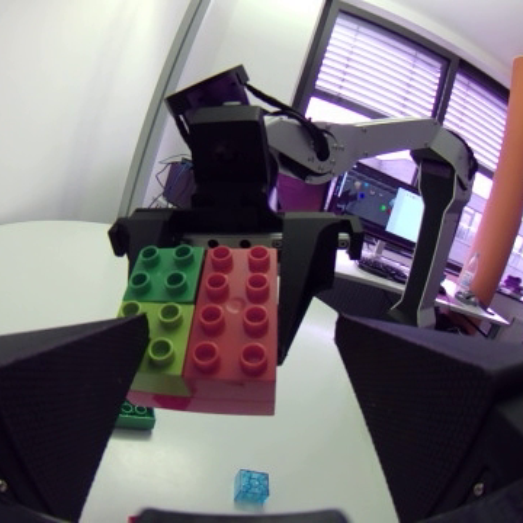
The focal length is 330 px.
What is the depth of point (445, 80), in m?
1.98
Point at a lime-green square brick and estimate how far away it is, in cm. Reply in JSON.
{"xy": [159, 378], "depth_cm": 10.3}
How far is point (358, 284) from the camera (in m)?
1.49
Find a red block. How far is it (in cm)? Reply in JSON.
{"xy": [230, 363], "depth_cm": 10.4}
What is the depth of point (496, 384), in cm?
4.1
